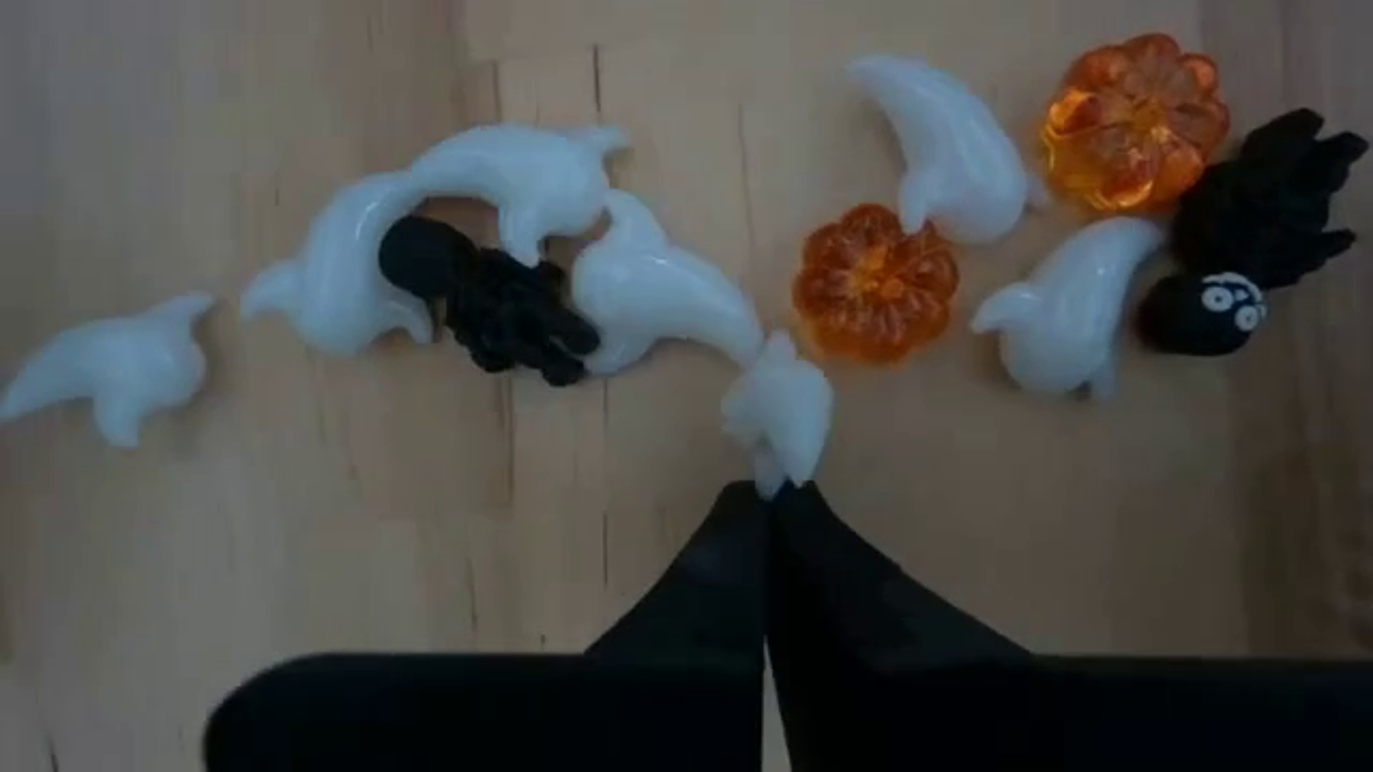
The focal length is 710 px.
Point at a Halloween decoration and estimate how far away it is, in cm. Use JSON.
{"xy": [1251, 236], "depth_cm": 9.1}
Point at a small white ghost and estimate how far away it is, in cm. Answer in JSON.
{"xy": [121, 363], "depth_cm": 10.3}
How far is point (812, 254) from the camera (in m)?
0.097
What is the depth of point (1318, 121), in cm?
9.1
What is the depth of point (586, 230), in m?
0.099
